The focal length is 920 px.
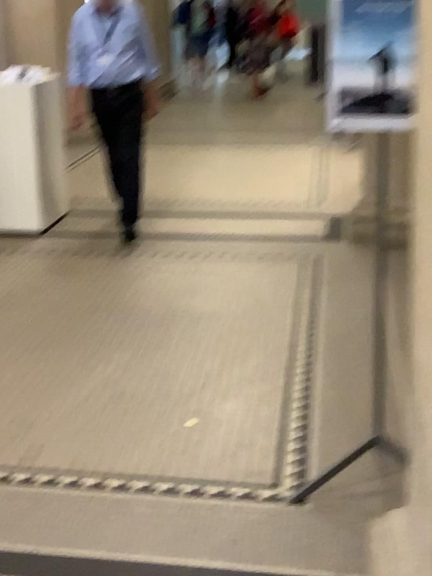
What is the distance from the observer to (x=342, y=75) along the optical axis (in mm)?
2610

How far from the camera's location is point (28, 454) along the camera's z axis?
312cm

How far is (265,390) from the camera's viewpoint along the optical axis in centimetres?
360

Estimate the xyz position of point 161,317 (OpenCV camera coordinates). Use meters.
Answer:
(-0.26, 0.14, 4.41)

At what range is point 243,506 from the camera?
2794mm

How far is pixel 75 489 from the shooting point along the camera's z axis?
114 inches

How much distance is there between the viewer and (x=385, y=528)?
2.23m

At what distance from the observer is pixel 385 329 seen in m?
4.10

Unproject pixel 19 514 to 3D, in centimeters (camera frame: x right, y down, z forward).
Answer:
(-58, 66, 276)

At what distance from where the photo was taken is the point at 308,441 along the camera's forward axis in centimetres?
318

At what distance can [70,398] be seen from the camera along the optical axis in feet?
11.6
